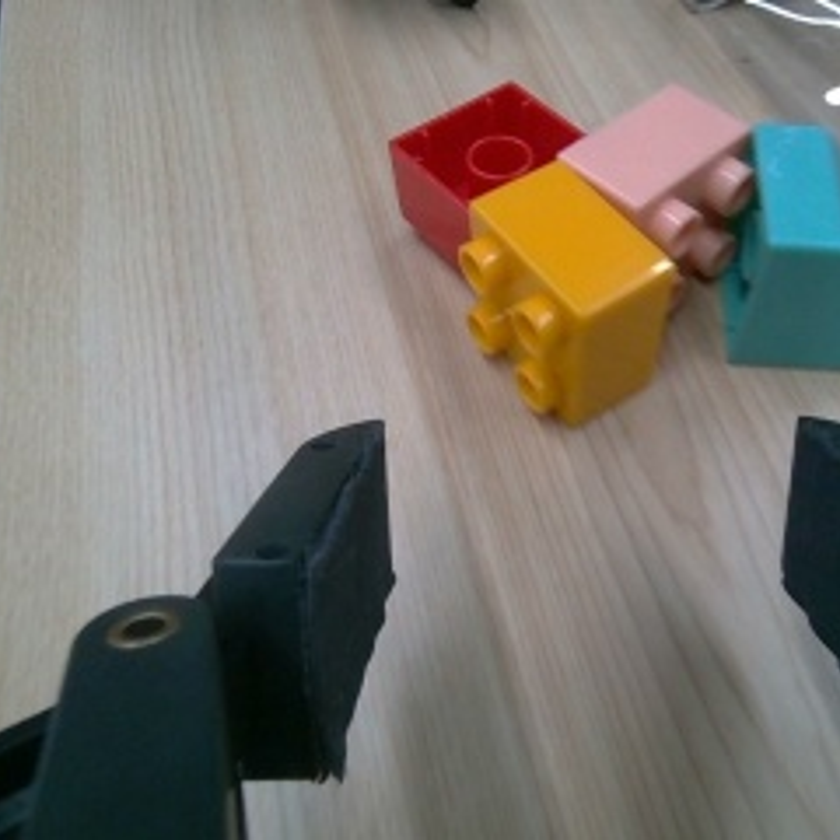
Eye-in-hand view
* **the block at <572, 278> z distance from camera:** 11.7 centimeters.
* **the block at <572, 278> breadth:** 4.3 centimeters.
